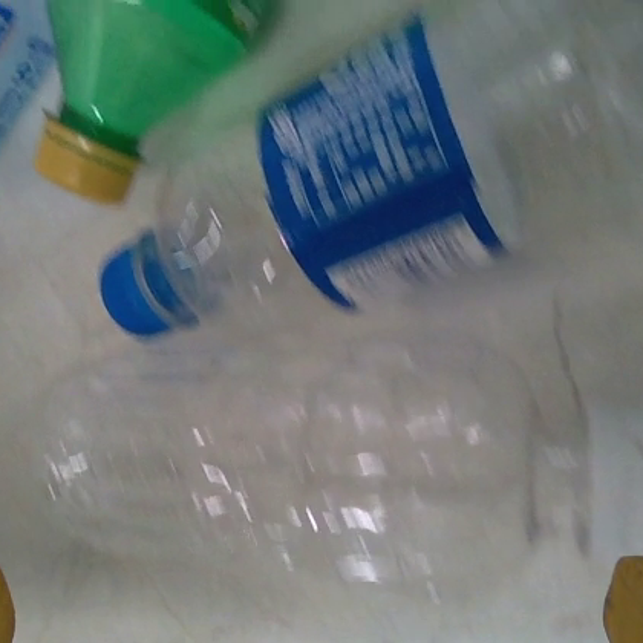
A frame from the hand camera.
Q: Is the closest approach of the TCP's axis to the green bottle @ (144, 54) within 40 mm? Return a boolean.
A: False
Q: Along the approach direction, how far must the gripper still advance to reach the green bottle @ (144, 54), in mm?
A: 114
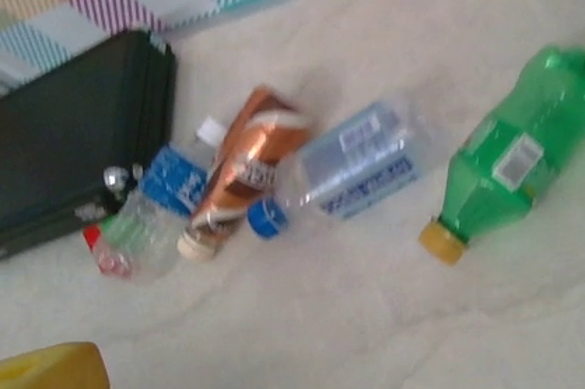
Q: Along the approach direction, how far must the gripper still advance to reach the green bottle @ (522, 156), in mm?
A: 235
